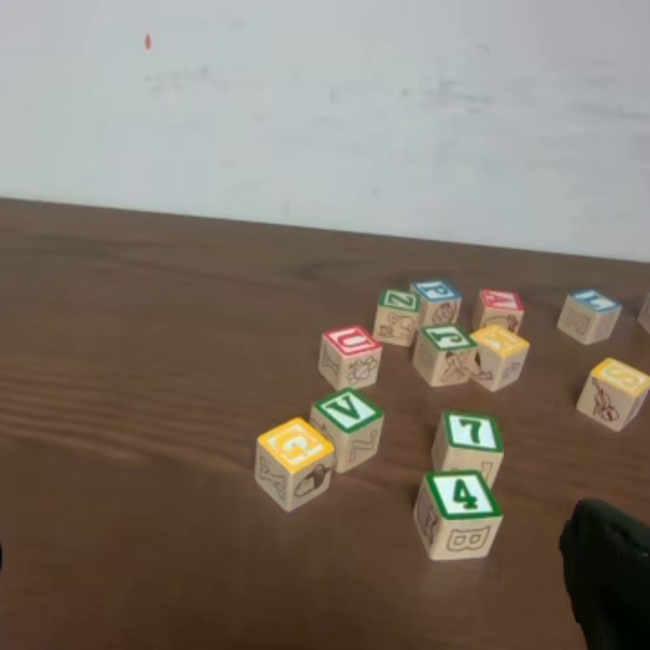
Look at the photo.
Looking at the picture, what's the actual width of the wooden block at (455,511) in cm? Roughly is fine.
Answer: 4 cm.
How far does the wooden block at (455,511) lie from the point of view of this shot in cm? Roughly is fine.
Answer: 27 cm.
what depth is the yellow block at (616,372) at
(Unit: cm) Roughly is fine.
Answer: 38 cm.
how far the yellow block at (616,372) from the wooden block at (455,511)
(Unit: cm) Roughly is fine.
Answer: 18 cm.
